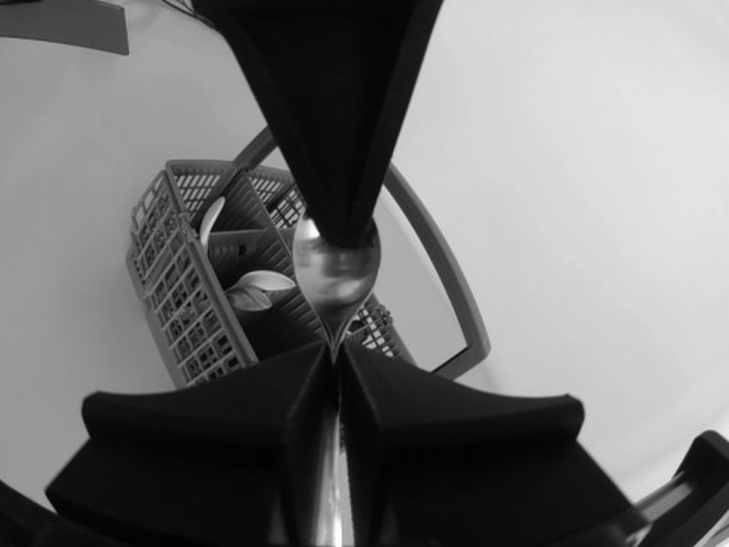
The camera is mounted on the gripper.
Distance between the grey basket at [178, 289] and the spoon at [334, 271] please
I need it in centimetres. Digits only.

15.5

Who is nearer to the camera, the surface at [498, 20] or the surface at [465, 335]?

surface at [465, 335]

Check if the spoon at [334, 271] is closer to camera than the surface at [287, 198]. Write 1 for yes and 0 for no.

1

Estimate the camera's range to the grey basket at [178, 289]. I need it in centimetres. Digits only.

20.7

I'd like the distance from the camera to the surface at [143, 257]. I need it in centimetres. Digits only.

22.6

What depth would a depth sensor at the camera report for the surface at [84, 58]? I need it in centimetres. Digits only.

30.4

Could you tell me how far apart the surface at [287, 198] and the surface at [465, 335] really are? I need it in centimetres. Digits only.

22.8

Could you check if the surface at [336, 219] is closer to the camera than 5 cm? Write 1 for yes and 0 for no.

0

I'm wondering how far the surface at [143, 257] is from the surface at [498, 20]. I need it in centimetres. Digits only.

85.6

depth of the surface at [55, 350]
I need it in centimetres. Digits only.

17.2

